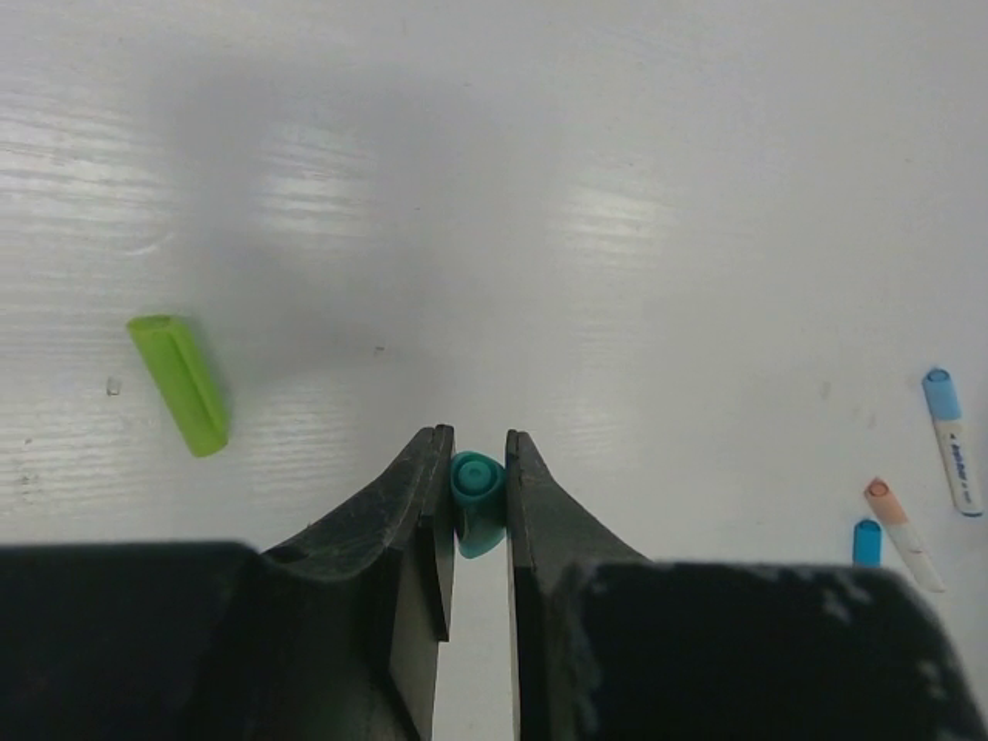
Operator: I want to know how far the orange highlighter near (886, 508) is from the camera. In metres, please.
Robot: about 0.33 m
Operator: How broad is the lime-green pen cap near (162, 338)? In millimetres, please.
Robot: about 14 mm
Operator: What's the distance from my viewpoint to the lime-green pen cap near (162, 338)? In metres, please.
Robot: about 0.16 m
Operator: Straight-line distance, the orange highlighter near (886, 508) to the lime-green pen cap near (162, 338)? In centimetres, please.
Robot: about 36 cm
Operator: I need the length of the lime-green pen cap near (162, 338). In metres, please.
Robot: about 0.04 m
